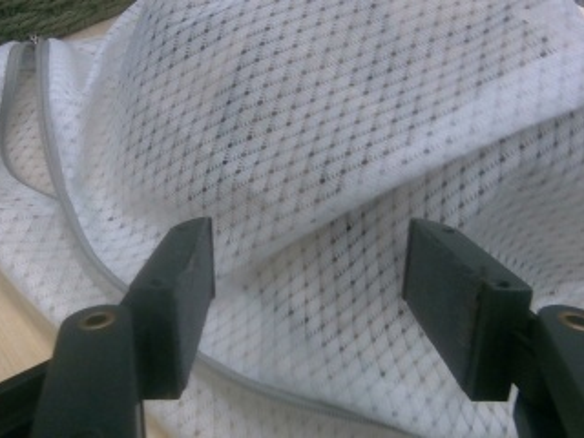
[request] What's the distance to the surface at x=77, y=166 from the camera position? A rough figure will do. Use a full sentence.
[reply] From the lens, the surface at x=77, y=166 is about 0.18 metres away.
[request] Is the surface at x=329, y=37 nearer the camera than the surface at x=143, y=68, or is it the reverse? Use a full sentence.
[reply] The surface at x=329, y=37 and the surface at x=143, y=68 differ in depth, and the closer of them is the surface at x=329, y=37.
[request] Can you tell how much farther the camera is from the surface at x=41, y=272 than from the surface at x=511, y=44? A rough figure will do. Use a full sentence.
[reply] The difference in camera distance, the surface at x=41, y=272 minus the surface at x=511, y=44, is 0.06 metres.
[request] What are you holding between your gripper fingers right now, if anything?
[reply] Nothing
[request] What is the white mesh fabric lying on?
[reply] It is lying on a light wooden-looking surface.
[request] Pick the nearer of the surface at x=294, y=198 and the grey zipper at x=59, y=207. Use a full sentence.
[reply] Looking at the surface at x=294, y=198 and the grey zipper at x=59, y=207, the camera sits closer to the surface at x=294, y=198.
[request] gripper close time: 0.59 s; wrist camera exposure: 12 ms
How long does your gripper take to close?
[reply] 0.59 s
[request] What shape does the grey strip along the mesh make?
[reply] It is a long, thin line that curves.
